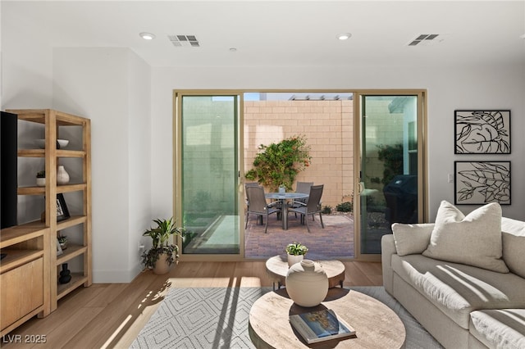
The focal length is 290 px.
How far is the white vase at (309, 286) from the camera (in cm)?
175.2
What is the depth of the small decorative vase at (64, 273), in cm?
289.8
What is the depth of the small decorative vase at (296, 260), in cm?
243.2
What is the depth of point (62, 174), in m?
2.852
